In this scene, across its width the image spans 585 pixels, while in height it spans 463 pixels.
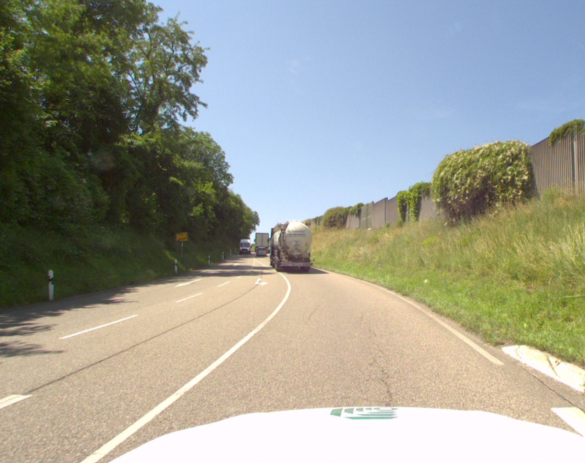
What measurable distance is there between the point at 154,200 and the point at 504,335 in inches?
1240

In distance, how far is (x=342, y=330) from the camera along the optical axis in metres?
7.69

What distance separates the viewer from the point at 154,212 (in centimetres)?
3424

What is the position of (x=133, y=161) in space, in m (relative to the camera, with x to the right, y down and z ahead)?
(-11.28, -4.97, 33.34)

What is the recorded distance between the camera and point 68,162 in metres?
26.7

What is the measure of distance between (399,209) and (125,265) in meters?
25.1

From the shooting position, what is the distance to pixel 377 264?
28426 millimetres

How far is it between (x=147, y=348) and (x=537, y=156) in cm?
1865

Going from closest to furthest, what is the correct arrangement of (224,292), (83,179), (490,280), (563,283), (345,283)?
(563,283), (490,280), (224,292), (345,283), (83,179)

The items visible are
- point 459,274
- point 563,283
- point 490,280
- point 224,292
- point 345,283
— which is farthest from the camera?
point 345,283

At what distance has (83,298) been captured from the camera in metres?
15.2

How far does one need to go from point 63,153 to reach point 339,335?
2451 centimetres

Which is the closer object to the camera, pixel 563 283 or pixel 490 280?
pixel 563 283

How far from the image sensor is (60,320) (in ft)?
34.4

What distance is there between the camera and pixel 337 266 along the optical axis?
116ft

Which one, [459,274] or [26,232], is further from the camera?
[26,232]

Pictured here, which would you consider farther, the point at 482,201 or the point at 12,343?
the point at 482,201

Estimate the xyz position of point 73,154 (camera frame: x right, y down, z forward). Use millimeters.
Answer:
(-13626, -4820, 29712)

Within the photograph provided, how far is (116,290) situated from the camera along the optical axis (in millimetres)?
18269

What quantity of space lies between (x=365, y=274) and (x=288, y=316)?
615 inches

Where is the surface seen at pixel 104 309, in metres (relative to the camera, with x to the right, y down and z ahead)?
(-4.93, 2.12, 12.18)

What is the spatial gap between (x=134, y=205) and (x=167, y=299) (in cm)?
2091

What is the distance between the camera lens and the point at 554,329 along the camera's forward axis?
223 inches
